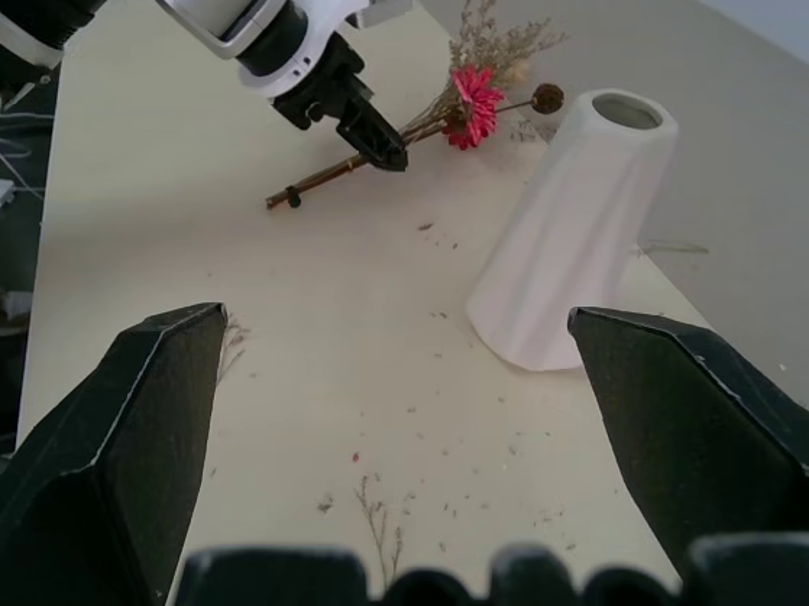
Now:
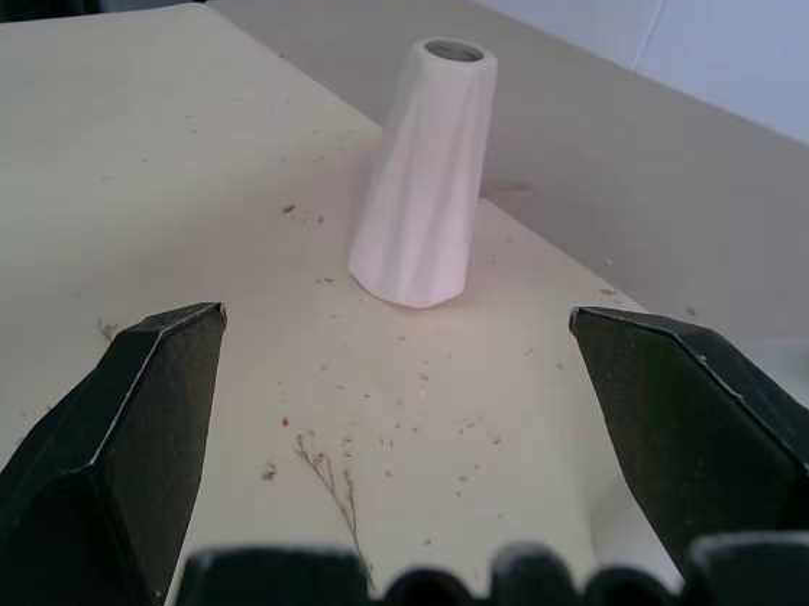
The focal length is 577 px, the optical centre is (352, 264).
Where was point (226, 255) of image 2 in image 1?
[349, 265]
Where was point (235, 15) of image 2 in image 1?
[435, 4]
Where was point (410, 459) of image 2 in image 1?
[469, 537]
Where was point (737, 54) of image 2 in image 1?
out of view
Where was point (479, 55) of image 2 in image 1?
[658, 119]
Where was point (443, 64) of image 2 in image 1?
[607, 127]
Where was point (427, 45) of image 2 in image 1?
[597, 99]
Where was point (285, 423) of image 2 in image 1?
[355, 458]
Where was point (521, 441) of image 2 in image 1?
[601, 557]
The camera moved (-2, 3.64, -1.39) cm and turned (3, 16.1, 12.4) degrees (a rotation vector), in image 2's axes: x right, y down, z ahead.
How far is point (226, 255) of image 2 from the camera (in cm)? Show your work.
In image 1: (349, 265)
Lens distortion: small
With the camera's turn undone = (349, 265) rotated by (-3, -16.1, -12.4) degrees = (187, 315)
Disparity in y = 315 - 255 = 60 px
Pixels from centre = 315 - 264 = 51 px
Depth = (focal length * move down - pixels from centre * move ahead) / disparity = (577 * 3.64 - 51 * (-1.39)) / 60 = (2100.28 - (-70.89)) / 60 = 2171.17 / 60 = 36.2 cm
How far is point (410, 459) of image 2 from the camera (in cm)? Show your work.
In image 1: (469, 537)
Lens distortion: small
With the camera's turn undone = (469, 537) rotated by (-3, -16.1, -12.4) degrees = (366, 551)
Disparity in y = 551 - 459 = 92 px
Pixels from centre = 551 - 264 = 287 px
Depth = (focal length * move down - pixels from centre * move ahead) / disparity = (577 * 3.64 - 287 * (-1.39)) / 92 = (2100.28 - (-398.93)) / 92 = 2499.21 / 92 = 27.2 cm
